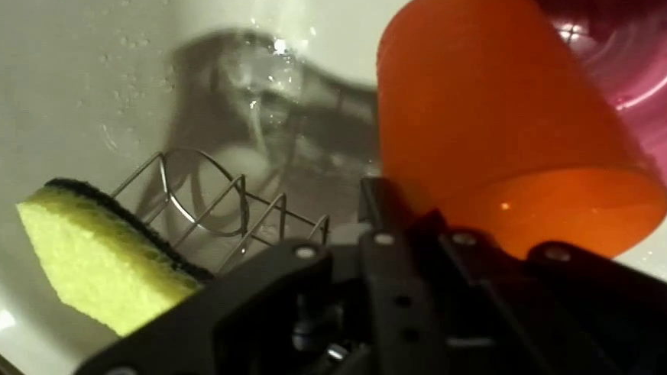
Distance of point (219, 20) from the lens? (Unit: cm) A rough figure will do.
Answer: 30 cm
Would you say point (491, 69) sits under 20 cm away from the camera?
Answer: yes
Point (316, 12) — depth? (Unit: cm) A rough figure will do.
Answer: 29 cm
Measure the straight-line distance from point (219, 20) to point (316, 12). (Unit: cm) A rough figure will do.
Answer: 6 cm
Tell me the distance from the camera to point (264, 177). (Unit: cm) A rough figure will do.
Answer: 35 cm
Compare point (59, 35) with point (503, 50): which one is closer to the camera?
Answer: point (503, 50)
In three-dimensional space, how far apart are point (59, 35) and point (264, 177)? (Unit: cm) A rough figure will do.
Answer: 15 cm
How far away from the viewer does point (617, 59) sit? (Unit: cm) A rough figure will do.
Answer: 24 cm
